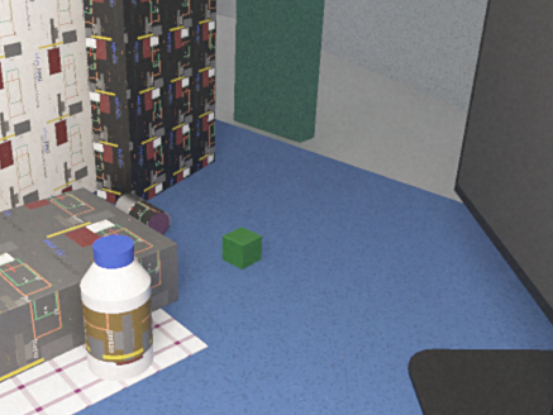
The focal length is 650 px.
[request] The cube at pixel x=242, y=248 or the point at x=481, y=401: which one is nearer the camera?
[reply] point at x=481, y=401
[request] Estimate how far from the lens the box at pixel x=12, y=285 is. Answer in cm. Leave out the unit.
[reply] 51.5
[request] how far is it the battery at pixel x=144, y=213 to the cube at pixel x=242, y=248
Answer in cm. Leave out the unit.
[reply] 12.6
